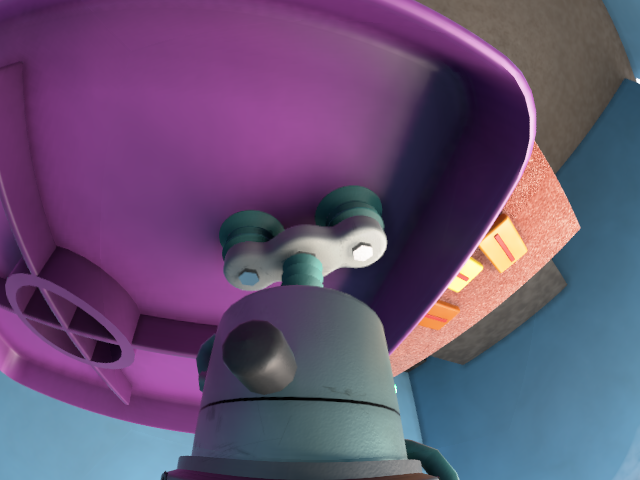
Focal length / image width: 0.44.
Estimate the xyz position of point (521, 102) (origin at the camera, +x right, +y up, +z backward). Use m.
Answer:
(0.063, 0.043, -0.064)

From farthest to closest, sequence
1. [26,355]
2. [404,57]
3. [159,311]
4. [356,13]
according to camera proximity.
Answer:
[26,355] → [159,311] → [404,57] → [356,13]

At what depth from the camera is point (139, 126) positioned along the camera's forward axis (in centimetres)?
9.0

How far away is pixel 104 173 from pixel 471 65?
6.04 inches

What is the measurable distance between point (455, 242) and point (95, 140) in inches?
6.31

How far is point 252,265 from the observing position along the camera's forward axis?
11.1cm

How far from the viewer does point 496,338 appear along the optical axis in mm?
1194

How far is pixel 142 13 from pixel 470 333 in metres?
1.42

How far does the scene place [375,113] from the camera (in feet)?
0.33

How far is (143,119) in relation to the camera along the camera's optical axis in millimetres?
88

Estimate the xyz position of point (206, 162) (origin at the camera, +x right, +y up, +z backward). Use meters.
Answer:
(-0.047, 0.032, -0.105)

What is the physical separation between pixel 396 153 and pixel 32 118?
17.3cm

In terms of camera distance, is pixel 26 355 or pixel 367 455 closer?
pixel 367 455

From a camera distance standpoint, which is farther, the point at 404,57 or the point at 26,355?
the point at 26,355

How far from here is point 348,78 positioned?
92 mm

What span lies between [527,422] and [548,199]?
1.05m

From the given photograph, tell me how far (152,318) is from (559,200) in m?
0.89

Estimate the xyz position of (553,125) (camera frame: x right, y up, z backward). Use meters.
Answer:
(1.289, 0.632, -1.073)

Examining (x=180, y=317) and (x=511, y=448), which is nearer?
(x=180, y=317)

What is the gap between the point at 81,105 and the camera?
0.08 metres

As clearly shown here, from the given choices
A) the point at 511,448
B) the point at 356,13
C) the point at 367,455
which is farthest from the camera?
the point at 511,448

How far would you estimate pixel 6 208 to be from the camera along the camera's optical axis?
69 mm

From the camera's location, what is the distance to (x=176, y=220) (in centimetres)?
12.0
